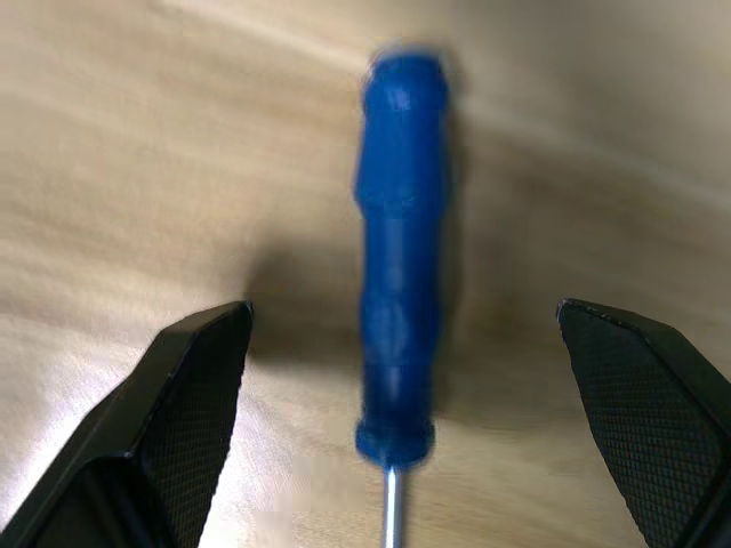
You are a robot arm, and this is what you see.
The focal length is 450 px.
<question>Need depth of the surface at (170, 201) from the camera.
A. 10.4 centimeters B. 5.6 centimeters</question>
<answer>A</answer>
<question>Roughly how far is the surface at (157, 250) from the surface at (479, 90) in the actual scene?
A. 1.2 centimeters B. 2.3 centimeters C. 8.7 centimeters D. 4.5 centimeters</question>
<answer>C</answer>
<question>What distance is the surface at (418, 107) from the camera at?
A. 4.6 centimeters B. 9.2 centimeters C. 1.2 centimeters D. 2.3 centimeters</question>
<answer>B</answer>
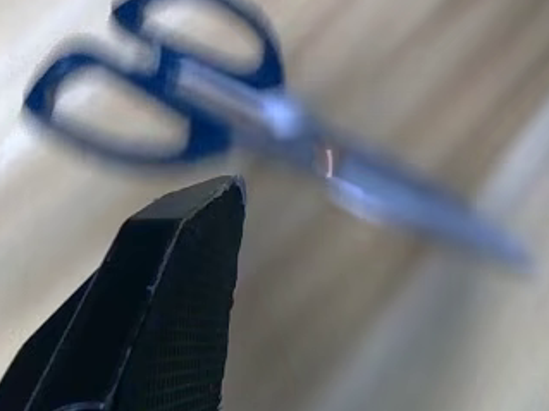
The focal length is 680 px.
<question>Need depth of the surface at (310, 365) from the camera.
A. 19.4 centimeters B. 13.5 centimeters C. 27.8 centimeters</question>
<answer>A</answer>
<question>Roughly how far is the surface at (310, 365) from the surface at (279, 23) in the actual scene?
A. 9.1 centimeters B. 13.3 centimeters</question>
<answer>B</answer>
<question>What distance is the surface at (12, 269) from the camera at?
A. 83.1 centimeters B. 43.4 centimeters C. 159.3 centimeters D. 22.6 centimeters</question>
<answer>D</answer>
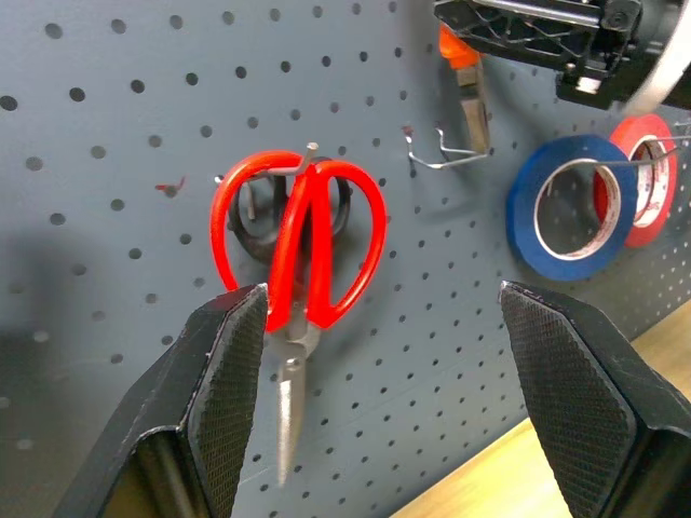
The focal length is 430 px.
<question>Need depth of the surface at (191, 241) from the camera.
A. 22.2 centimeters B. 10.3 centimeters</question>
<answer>A</answer>
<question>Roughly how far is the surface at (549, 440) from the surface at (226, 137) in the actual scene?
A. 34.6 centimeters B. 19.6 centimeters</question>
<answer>B</answer>
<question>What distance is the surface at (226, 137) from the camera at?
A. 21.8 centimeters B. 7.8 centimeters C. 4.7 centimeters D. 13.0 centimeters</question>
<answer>A</answer>
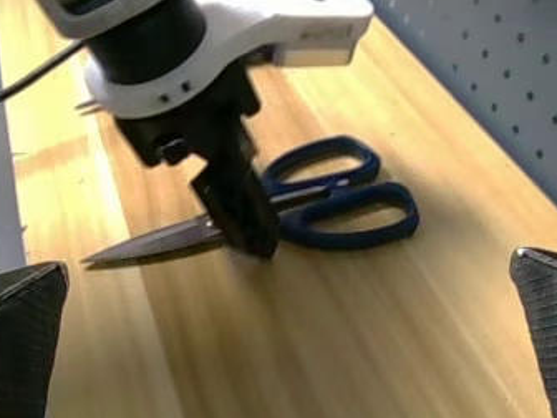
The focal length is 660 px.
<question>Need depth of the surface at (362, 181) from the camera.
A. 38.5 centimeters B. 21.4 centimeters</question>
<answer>A</answer>
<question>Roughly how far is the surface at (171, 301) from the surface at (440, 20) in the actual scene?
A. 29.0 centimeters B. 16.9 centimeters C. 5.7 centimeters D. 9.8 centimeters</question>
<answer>A</answer>
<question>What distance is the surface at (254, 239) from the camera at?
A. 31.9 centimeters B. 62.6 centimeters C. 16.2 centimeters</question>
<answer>A</answer>
